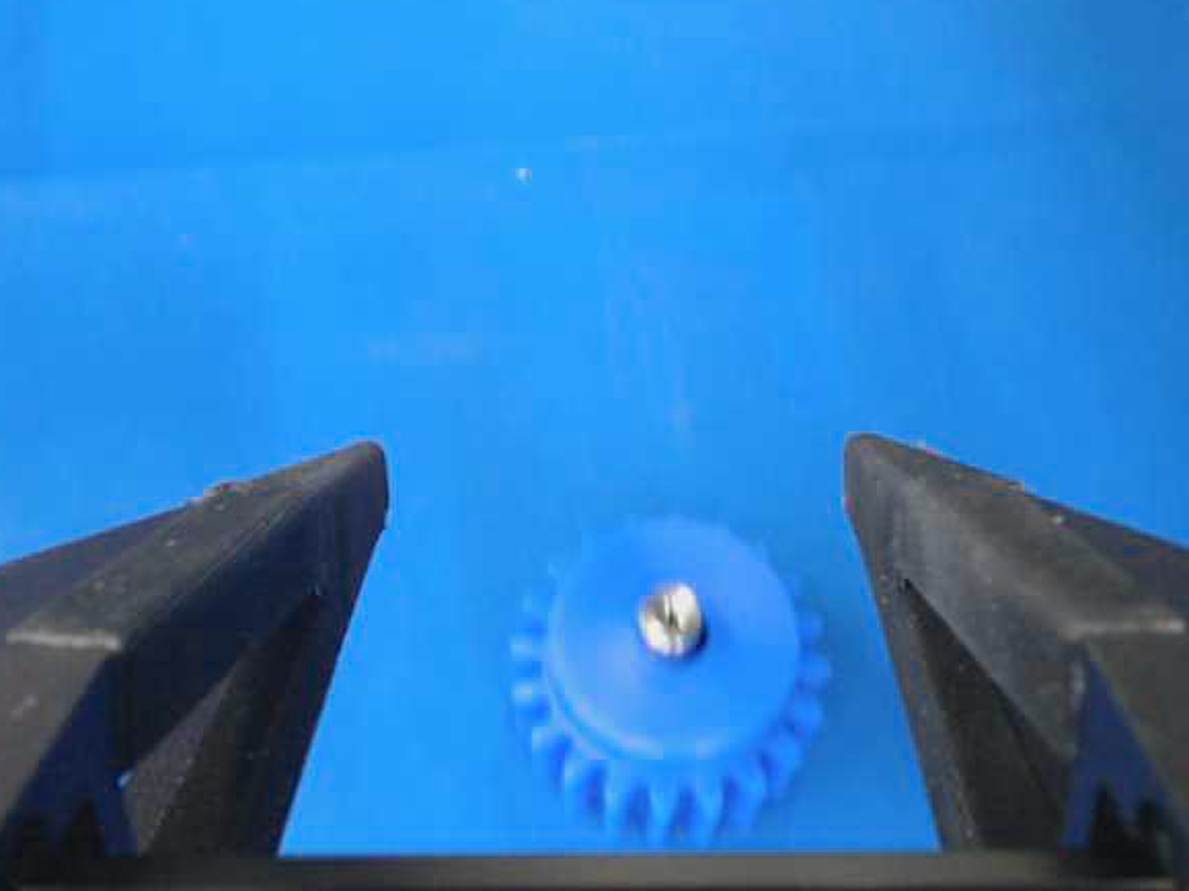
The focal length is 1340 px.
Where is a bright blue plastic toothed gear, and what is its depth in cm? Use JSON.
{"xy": [670, 678], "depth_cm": 24.8}
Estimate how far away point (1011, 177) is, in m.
0.369
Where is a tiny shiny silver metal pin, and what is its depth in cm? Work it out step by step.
Position in the image: (672, 616)
Endpoints: (672, 584), (672, 657)
Apparent size = 657 − 584 = 73 px
Real size ≈ 1.4 cm
Distance = focal length × real size ÷ apparent size = 1340 × 1.4 ÷ 73 = 25.7 cm
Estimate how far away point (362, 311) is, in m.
0.342
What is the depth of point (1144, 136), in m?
0.378
